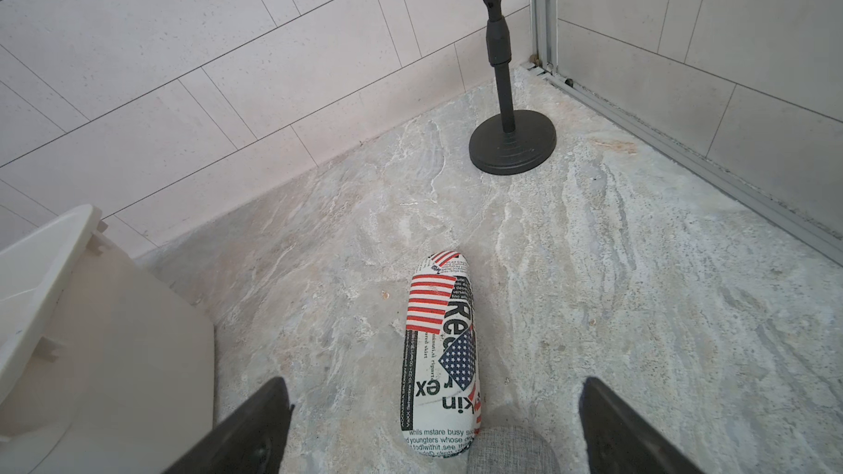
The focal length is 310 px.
The grey case located at (x=509, y=452) is the target. How far do I shift sideways and vertically to align? A rough figure will do.
51 mm to the right, then 131 mm down
hand lined up w/ the flag-print case located at (x=442, y=350) to within 50 mm?
no
Tell me the distance from the viewpoint to the flag-print case located at (x=442, y=350). A rough figure will do.
245 mm
How far must the end effector move forward until its tips are level with the microphone stand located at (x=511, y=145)? A rough figure will do.
333 mm
Along the gripper's pointing direction, would the grey case located at (x=509, y=452) lie beyond a 100 mm advance?
no
